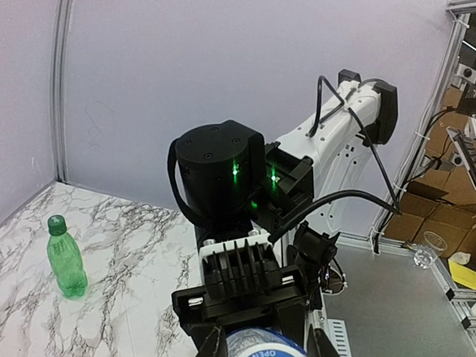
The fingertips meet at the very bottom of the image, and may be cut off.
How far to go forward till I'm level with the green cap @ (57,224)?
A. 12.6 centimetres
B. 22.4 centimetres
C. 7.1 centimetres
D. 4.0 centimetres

B

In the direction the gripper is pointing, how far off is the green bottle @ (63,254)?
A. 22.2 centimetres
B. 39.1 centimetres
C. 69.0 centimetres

A

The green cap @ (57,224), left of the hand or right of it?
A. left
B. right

A

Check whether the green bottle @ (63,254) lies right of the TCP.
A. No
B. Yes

A

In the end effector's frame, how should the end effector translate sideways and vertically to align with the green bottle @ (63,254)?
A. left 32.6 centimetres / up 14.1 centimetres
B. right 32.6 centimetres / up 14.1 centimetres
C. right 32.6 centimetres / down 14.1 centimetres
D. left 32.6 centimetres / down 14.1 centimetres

D

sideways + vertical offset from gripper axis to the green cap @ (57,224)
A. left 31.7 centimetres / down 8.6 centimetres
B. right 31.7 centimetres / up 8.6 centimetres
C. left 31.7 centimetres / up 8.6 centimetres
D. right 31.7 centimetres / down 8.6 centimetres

A

